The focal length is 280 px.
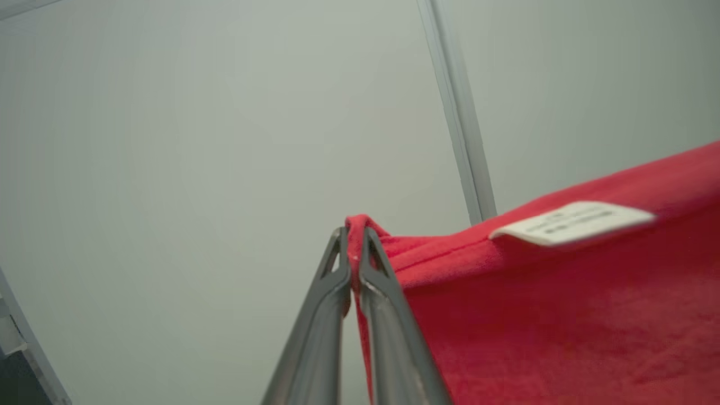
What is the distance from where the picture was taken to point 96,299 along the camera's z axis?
0.527m

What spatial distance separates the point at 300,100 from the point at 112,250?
1.555 feet

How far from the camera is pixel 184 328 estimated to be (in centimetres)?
56.5

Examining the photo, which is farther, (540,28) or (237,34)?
(540,28)

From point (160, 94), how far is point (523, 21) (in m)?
0.764

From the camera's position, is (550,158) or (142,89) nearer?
(142,89)

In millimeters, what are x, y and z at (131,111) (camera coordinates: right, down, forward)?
(-437, -199, 509)

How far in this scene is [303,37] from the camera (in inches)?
21.37

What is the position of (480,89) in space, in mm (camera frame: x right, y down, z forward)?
(257, -271, 585)

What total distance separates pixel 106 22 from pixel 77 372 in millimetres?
702

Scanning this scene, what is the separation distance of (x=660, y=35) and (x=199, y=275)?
3.842 ft

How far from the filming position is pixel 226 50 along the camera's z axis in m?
0.525

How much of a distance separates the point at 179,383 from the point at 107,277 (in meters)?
0.270

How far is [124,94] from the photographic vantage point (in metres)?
0.504

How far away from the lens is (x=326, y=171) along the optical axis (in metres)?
0.580

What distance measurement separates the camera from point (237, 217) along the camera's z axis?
56.2cm

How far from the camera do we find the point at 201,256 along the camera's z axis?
1.826 feet

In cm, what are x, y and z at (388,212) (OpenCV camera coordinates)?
(6.2, -0.6, 61.1)

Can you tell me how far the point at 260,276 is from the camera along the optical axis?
580mm

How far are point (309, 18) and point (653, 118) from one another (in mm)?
771
